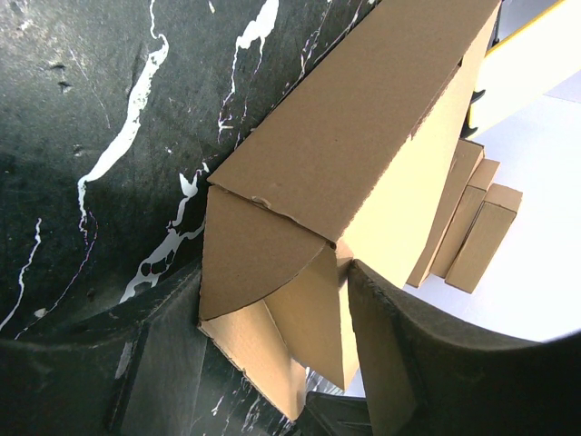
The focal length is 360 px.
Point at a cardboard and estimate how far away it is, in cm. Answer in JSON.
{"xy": [473, 197], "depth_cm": 58.3}
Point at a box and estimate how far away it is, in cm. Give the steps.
Location: (468, 153)
Endpoints: (420, 285), (473, 142)
Span in pixels = sqrt((473 - 420)**2 + (285 - 142)**2) = 153 px
Actual span ~ 26.0 cm
Depth = focal length * actual span / span in pixels = 360 * 26.0 / 153 = 61.2 cm
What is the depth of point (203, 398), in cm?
22.9
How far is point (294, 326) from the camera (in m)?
0.230
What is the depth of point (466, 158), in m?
0.574
